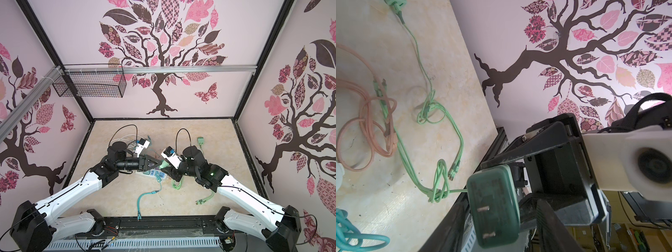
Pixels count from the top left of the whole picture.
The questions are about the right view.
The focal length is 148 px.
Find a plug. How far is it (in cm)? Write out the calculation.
Position in the image: (493, 206)
Opposite edges: (470, 212), (517, 202)
Apparent span = √((517 - 470)² + (212 - 202)²) = 48 px
Actual span ≈ 2.9 cm
Depth = focal length · actual span / apparent span = 148 · 2.9 / 48 = 8.9 cm
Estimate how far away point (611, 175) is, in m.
0.126
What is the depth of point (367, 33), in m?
0.275
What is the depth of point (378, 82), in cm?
27.0
